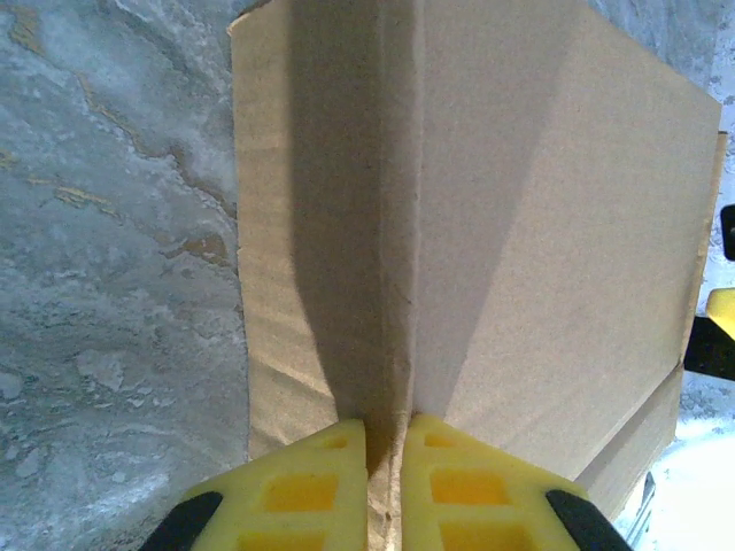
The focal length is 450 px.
> Distance between point [666, 493] and point [80, 277] please
Use mm. Just the number.
813
> What's the range from the camera to point [536, 478] in mm? Just the number.
65
> At what distance from the camera does point [431, 82] appear in mm? Just the number.
95
> farther from camera: point [456, 420] than point [80, 277]? (Y/N)
Y
> camera to point [666, 493] distance pls
Use mm. Just the number.
654
> Check which of point [110, 137] and point [472, 332] is farther from the camera.
point [472, 332]
> How far off is point [536, 478] from point [431, 82] in mm? Just the number.
77
